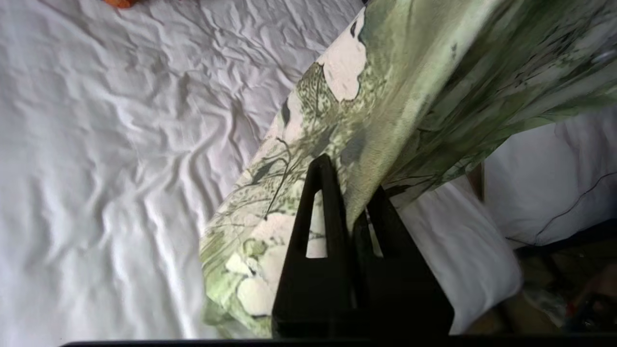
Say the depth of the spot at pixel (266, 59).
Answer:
0.761m
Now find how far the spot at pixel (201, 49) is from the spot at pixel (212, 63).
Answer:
0.043m
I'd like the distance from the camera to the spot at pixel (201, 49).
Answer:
0.699m
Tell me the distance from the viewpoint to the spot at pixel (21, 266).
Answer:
0.405m
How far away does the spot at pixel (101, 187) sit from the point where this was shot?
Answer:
0.490m
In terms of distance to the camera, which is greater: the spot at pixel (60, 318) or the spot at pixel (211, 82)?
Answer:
the spot at pixel (211, 82)
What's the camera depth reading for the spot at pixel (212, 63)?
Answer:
0.695m
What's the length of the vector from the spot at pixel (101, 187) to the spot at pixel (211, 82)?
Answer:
0.311m
